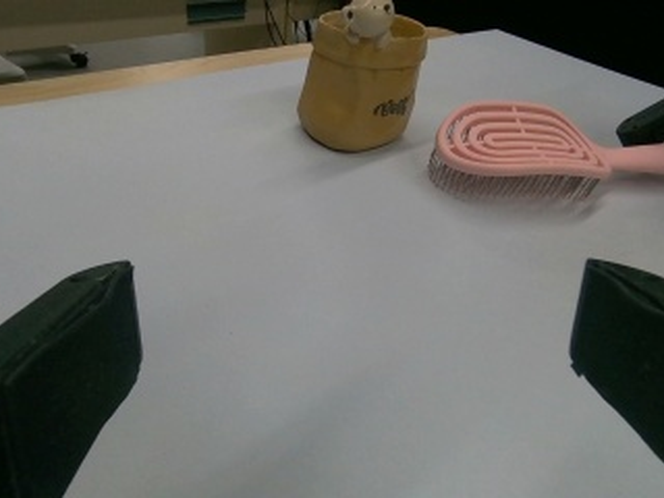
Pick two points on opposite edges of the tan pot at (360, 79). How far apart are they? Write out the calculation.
Real span ≈ 7.4 cm
Edge pixels: (308, 69), (413, 92)
Span in the image = √((413 − 308)² + (92 − 69)²) = 107 px
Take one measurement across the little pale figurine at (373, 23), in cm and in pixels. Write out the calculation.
Real span ≈ 2.6 cm
Edge pixels: (347, 23), (391, 23)
Span in the image = 391 − 347 = 44 px
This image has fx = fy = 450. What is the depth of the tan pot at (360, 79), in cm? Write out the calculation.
Distance = focal length × real span / span in the image = 450 × 7.4 / 107 = 31.1 cm
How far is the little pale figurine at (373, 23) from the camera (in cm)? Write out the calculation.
Distance = focal length × real span / span in the image = 450 × 2.6 / 44 = 26.6 cm
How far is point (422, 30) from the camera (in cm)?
31.0
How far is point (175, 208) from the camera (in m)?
0.253
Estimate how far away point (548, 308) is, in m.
0.223
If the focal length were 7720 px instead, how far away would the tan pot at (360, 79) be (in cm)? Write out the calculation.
Distance = focal length × real span / span in the image = 7720 × 7.4 / 107 = 533.9 cm
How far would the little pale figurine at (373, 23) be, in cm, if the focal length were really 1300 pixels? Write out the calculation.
Distance = focal length × real span / span in the image = 1300 × 2.6 / 44 = 76.8 cm
